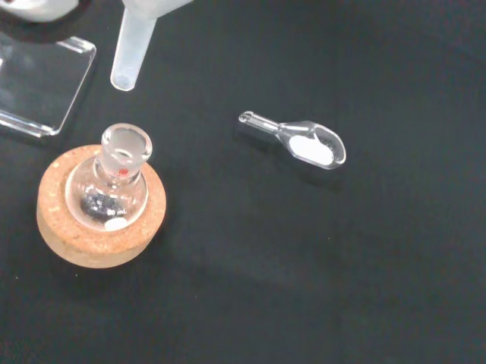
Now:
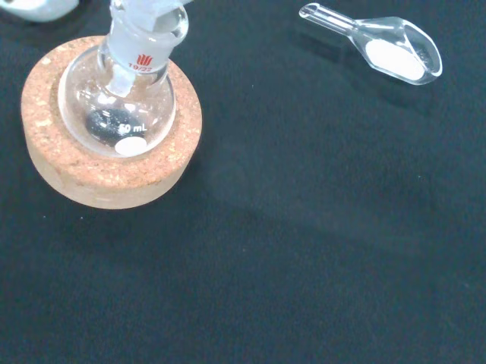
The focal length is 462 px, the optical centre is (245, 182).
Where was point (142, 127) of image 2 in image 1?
[123, 211]
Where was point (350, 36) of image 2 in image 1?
[277, 135]
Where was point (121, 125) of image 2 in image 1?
[108, 210]
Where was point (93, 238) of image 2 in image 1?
[85, 290]
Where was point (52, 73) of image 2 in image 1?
[60, 174]
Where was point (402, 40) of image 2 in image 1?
[313, 138]
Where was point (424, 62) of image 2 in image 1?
[332, 152]
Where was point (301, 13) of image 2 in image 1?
[240, 118]
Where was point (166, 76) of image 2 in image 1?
[140, 174]
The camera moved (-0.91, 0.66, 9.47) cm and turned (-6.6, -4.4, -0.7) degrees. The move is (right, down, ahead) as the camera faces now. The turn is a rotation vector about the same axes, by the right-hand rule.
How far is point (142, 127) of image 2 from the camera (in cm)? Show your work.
Same point in image 1: (123, 211)
Lens distortion: small
Without the rotation = (123, 211) rotated by (6.6, 4.4, 0.7) degrees = (160, 156)
Disparity in y = 156 − 127 = 29 px
Pixels from centre = 156 − 182 = -26 px
Depth = (focal length × move down − pixels from centre × move ahead) / disparity = (462 × 0.66 − (-26) × 9.47) / 29 = (304.92 − (-246.22)) / 29 = 551.14 / 29 = 19.0 cm
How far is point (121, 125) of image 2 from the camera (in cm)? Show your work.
Same point in image 1: (108, 210)
Lens distortion: small
Without the rotation = (108, 210) rotated by (6.6, 4.4, 0.7) degrees = (146, 155)
Disparity in y = 155 − 125 = 30 px
Pixels from centre = 155 − 182 = -27 px
Depth = (focal length × move down − pixels from centre × move ahead) / disparity = (462 × 0.66 − (-27) × 9.47) / 30 = (304.92 − (-255.69)) / 30 = 560.61 / 30 = 18.7 cm
